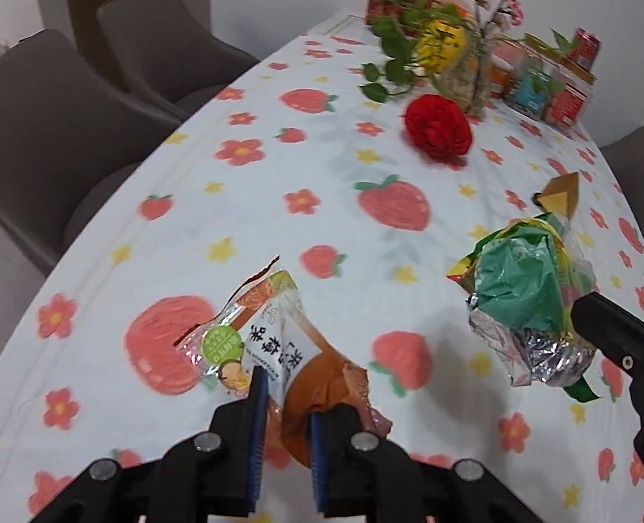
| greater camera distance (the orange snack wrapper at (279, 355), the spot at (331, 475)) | the orange snack wrapper at (279, 355) |
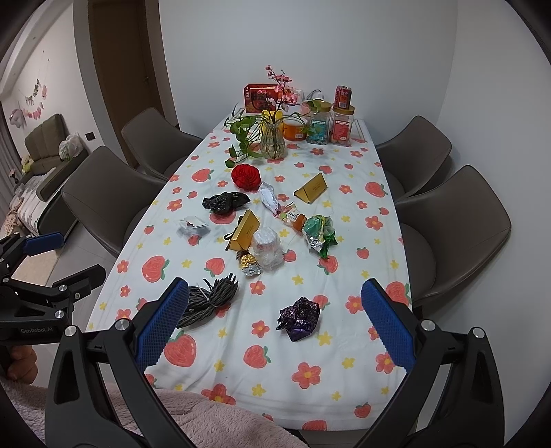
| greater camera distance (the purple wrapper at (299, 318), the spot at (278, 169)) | the spot at (278, 169) |
